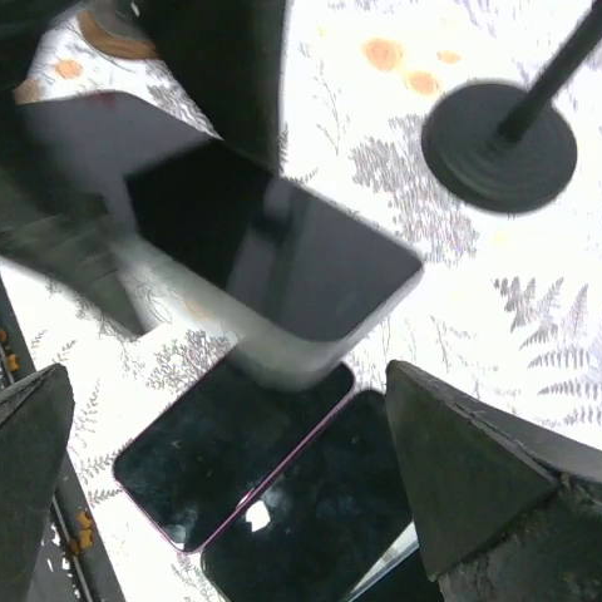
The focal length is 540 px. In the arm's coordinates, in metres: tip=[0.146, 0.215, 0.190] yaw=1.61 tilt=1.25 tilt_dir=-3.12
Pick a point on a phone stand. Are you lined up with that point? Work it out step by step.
Phone stand: at (497, 134)
Spot straight below the gripper: (221, 450)
Gap right in the image ≈ 0.200 m
Gap up in the image ≈ 0.222 m
Image right, in the arm's axes = (cos(yaw), sin(yaw)) = (cos(1.61), sin(1.61)) = (-0.039, 0.999)
Image up, in the arm's axes = (-sin(yaw), cos(yaw)) = (-0.999, -0.039)
Move = gap right * image right + gap up * image up = 0.200 * (-0.039, 0.999) + 0.222 * (-0.999, -0.039) = (-0.230, 0.191) m
Target = tip + move = (0.146, 0.215) + (-0.230, 0.191) = (-0.084, 0.406) m
Length of the move = sqrt((-0.230)^2 + 0.191^2) = 0.299 m
Lined up (within 0.02 m)? 0.299 >= 0.02, so no
